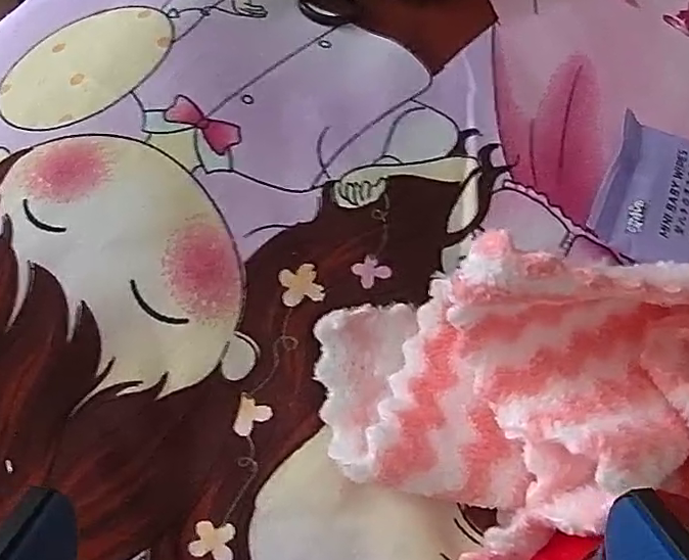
The surface at (60,368) lies at roughly 165 millimetres from the camera.
From the viewpoint of this photo, the surface at (289,213) is 188 millimetres away.
The distance from the camera to the surface at (518,240) is 195 millimetres.
Checking the surface at (608,161) against the surface at (375,277), the farther from the camera turns out to be the surface at (608,161).
The camera sees the surface at (150,458) at a depth of 162 millimetres.
In this image, the depth of the surface at (437,239) is roughly 192 millimetres.
